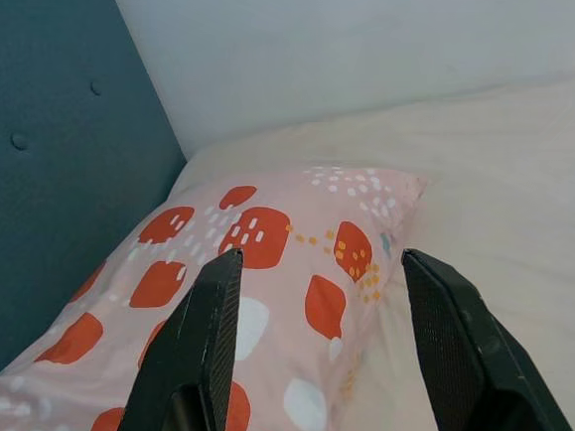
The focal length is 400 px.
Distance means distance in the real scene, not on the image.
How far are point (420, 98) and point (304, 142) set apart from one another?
0.920ft

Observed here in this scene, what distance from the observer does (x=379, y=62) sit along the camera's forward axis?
2.802ft

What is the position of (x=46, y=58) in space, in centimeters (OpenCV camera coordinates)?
(-34.7, -22.6, 56.8)

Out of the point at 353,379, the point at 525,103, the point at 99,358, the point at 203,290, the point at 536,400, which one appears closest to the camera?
the point at 536,400

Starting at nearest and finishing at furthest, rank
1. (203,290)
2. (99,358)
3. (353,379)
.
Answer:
1. (203,290)
2. (99,358)
3. (353,379)

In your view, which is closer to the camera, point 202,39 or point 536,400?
point 536,400

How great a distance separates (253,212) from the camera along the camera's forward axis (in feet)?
1.43

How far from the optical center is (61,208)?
1.810 feet

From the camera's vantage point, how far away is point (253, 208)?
0.44 metres

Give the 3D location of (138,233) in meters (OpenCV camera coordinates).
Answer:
(-0.170, 0.021, 0.456)

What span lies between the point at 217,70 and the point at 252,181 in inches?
18.84

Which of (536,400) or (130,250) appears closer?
(536,400)

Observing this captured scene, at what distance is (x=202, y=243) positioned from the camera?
405 mm

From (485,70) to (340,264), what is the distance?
686 millimetres

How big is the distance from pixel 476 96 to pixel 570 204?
38.4 cm

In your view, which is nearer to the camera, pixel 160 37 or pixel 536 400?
pixel 536 400

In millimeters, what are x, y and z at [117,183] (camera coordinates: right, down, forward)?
(-292, -55, 686)

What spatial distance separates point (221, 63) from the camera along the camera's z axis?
0.87 m

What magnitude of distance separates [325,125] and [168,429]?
0.88 m

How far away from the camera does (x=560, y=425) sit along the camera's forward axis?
0.202ft

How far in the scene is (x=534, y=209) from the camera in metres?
0.56

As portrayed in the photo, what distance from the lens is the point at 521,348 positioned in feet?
0.24

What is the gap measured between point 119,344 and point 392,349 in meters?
0.28
